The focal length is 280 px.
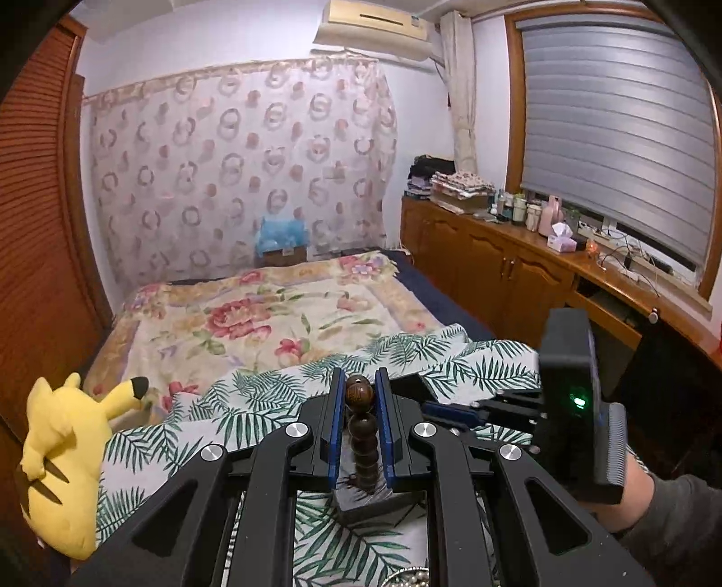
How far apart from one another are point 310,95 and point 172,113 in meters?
0.979

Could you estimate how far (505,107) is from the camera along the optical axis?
1374mm

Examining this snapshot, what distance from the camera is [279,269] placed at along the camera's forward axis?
4.357ft

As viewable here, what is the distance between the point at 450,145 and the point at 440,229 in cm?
88.1

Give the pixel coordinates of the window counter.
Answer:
(525, 238)

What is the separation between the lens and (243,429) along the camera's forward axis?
11.46 inches

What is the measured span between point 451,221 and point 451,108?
3.237 feet

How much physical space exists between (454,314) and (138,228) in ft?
6.801

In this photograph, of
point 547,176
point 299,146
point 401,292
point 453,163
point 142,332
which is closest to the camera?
point 142,332

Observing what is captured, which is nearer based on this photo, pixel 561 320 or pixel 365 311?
pixel 561 320

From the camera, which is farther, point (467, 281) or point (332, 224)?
point (332, 224)

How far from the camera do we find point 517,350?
0.421 metres

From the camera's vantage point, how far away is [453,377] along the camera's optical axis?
0.376m

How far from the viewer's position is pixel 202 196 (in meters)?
1.564

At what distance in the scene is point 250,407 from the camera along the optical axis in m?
0.602

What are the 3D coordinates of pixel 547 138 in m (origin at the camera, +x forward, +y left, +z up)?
(1.237, -1.199, 1.087)

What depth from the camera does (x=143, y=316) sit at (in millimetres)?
909

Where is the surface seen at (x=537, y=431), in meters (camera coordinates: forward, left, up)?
(0.152, -0.124, -0.087)
